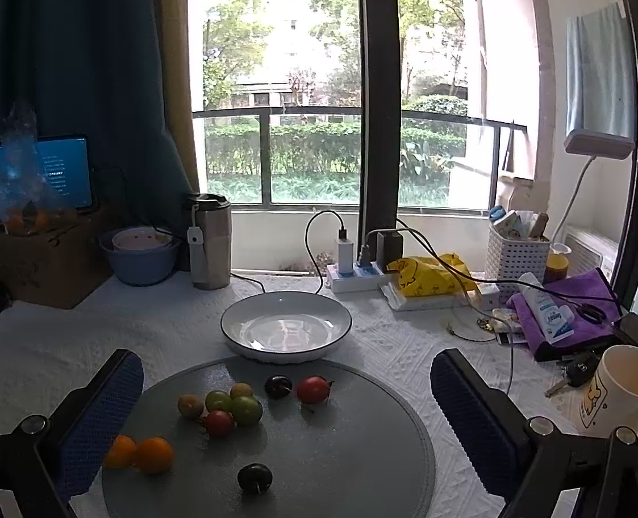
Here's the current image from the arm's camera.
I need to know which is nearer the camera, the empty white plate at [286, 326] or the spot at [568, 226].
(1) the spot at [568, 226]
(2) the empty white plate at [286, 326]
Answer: (2)
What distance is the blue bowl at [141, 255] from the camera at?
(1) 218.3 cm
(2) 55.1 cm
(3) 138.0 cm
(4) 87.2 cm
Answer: (2)
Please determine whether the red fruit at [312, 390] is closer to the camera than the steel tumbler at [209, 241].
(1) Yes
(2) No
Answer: (1)
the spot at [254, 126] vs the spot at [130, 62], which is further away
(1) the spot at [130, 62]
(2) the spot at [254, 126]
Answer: (2)
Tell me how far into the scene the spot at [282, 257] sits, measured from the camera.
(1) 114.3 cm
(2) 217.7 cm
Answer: (2)
